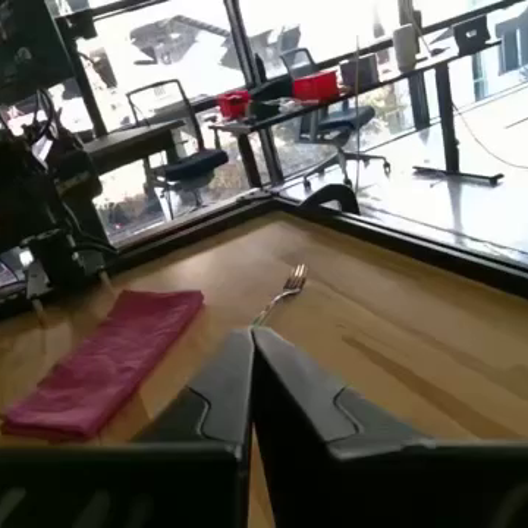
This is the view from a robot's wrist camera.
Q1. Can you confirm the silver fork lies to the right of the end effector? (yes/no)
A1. yes

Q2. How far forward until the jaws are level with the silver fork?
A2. about 41.0 centimeters

